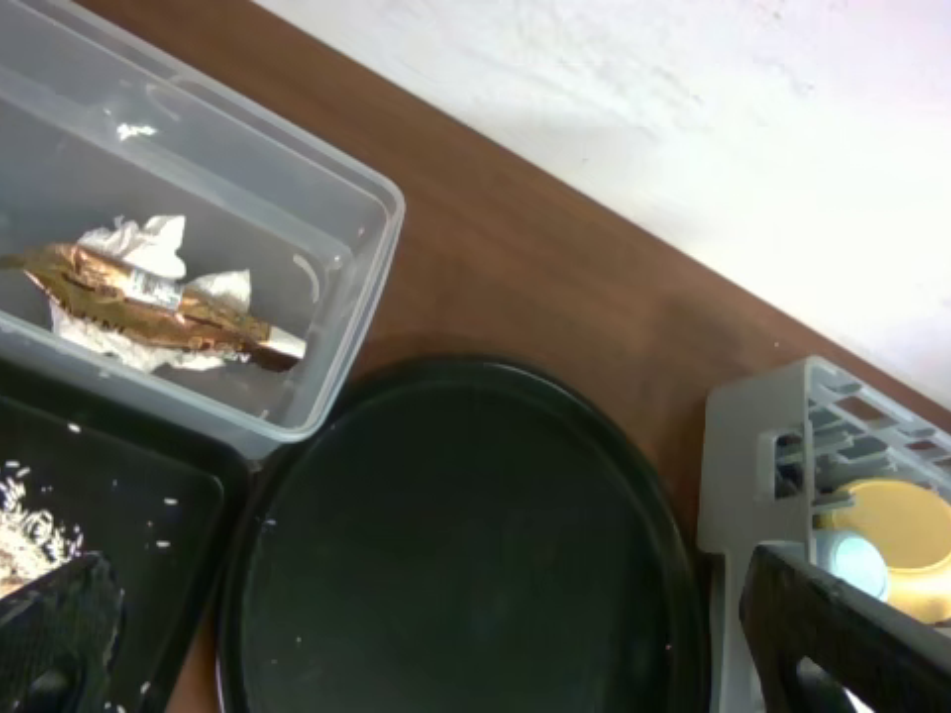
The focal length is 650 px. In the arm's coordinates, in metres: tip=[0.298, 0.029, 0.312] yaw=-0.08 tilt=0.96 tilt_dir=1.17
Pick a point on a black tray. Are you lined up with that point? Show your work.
Black tray: at (121, 464)
Where the gripper would land, going straight down: (199, 632)
Offset right in the picture ~ -0.058 m
Offset up in the picture ~ 0.090 m
Picture right, in the arm's axes = (cos(yaw), sin(yaw)) = (cos(-0.08), sin(-0.08)) = (0.997, -0.080)
Picture up, in the arm's axes = (-sin(yaw), cos(yaw)) = (0.080, 0.997)
Move = offset right * picture right + offset up * picture up = -0.058 * (0.997, -0.080) + 0.090 * (0.080, 0.997) = (-0.051, 0.094) m
New position = tip + move = (0.298, 0.029) + (-0.051, 0.094) = (0.247, 0.123) m
Distance to move = sqrt((-0.051)**2 + 0.094**2) = 0.107 m
Lined up (within 0.02 m)? 0.107 >= 0.02, so no
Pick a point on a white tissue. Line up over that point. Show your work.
White tissue: at (143, 246)
Where the gripper would land, going straight down: (199, 632)
Offset right in the picture ~ -0.070 m
Offset up in the picture ~ 0.208 m
Picture right, in the arm's axes = (cos(yaw), sin(yaw)) = (cos(-0.08), sin(-0.08)) = (0.997, -0.080)
Picture up, in the arm's axes = (-sin(yaw), cos(yaw)) = (0.080, 0.997)
Move = offset right * picture right + offset up * picture up = -0.070 * (0.997, -0.080) + 0.208 * (0.080, 0.997) = (-0.053, 0.213) m
New position = tip + move = (0.298, 0.029) + (-0.053, 0.213) = (0.245, 0.242) m
Distance to move = sqrt((-0.053)**2 + 0.213**2) = 0.219 m
Already lined up (within 0.02 m)? 0.219 >= 0.02, so no
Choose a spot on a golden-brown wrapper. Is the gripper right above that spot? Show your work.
Golden-brown wrapper: at (155, 309)
Where the gripper would land, going straight down: (199, 632)
Offset right in the picture ~ -0.057 m
Offset up in the picture ~ 0.171 m
Picture right, in the arm's axes = (cos(yaw), sin(yaw)) = (cos(-0.08), sin(-0.08)) = (0.997, -0.080)
Picture up, in the arm's axes = (-sin(yaw), cos(yaw)) = (0.080, 0.997)
Move = offset right * picture right + offset up * picture up = -0.057 * (0.997, -0.080) + 0.171 * (0.080, 0.997) = (-0.043, 0.175) m
New position = tip + move = (0.298, 0.029) + (-0.043, 0.175) = (0.255, 0.204) m
Distance to move = sqrt((-0.043)**2 + 0.175**2) = 0.180 m
Lined up (within 0.02 m)? 0.180 >= 0.02, so no
